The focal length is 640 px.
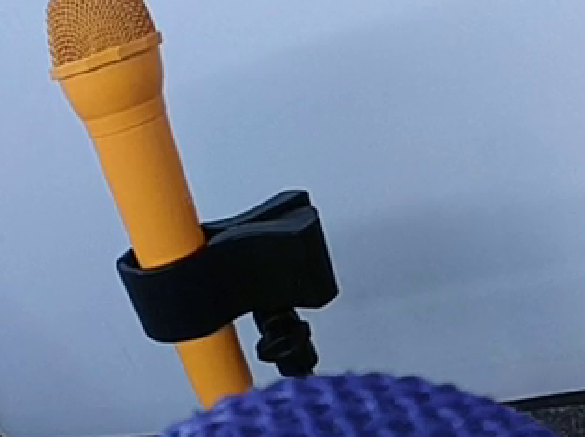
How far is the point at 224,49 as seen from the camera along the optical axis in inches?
18.91

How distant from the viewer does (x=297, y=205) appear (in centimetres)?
30.8

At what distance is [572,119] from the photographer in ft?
1.421

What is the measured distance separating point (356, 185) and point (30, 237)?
0.350 metres

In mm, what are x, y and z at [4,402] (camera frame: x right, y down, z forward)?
(-403, 243, 798)

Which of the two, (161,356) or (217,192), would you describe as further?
(161,356)

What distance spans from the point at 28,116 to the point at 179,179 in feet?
1.157

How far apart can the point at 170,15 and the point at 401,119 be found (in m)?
0.196

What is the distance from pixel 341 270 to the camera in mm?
548

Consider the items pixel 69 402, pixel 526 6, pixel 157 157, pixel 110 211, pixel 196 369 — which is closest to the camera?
pixel 157 157

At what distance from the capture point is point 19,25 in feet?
1.687

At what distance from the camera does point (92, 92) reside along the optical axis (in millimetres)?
245

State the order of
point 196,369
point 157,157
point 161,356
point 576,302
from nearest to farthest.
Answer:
1. point 157,157
2. point 196,369
3. point 576,302
4. point 161,356

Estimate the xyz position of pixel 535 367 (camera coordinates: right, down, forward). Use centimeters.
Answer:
(22.3, 13.6, 54.6)

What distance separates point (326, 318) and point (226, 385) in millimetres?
277

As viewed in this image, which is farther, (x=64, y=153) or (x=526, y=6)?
(x=64, y=153)

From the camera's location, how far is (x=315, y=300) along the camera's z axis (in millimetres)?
288

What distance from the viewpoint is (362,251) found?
21.00 inches

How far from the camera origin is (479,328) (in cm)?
54.1

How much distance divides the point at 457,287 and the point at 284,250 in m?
0.288

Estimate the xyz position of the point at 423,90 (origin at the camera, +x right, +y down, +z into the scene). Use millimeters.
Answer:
(94, -95, 455)

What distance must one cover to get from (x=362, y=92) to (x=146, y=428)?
0.493 meters

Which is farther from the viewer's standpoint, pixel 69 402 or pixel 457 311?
pixel 69 402
